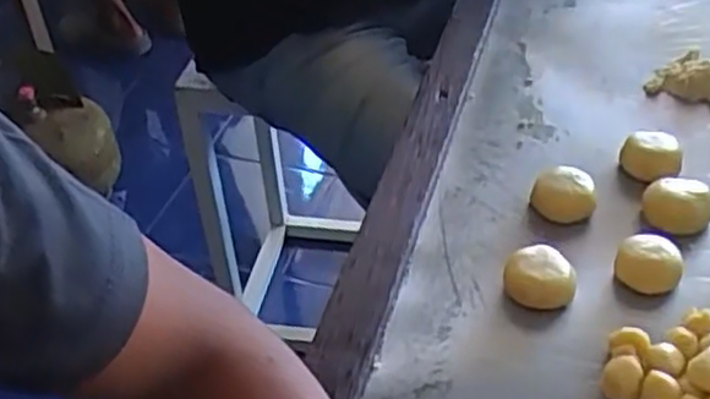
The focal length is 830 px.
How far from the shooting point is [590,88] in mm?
647

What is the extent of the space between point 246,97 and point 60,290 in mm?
658

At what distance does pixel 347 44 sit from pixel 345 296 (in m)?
0.410

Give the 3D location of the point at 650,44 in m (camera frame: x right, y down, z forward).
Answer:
(0.239, -0.125, 0.676)

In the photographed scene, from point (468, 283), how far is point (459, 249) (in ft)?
0.099

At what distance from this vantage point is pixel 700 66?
0.639 m

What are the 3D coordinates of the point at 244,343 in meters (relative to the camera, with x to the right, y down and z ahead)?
(-0.049, 0.064, 0.369)

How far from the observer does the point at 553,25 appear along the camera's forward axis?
2.346 ft

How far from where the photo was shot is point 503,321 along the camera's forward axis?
48.9 centimetres

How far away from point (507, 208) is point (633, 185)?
0.092m

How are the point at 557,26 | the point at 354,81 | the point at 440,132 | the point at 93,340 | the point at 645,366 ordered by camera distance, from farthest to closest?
the point at 354,81 > the point at 557,26 > the point at 440,132 > the point at 645,366 > the point at 93,340

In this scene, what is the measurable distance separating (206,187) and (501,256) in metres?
0.722

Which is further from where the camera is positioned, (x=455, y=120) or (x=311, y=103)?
(x=311, y=103)

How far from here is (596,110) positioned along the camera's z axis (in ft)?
2.053

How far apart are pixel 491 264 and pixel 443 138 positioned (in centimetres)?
11.8

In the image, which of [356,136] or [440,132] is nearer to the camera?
[440,132]

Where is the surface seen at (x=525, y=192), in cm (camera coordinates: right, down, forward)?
(11.5, -0.5, 56.2)

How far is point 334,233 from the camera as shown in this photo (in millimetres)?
1481

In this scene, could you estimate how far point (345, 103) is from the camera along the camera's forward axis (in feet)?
2.630

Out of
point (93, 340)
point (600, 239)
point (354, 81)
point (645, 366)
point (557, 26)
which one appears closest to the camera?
point (93, 340)

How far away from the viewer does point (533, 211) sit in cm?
55.1

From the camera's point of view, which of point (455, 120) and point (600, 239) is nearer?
point (600, 239)

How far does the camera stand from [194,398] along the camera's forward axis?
1.185 feet
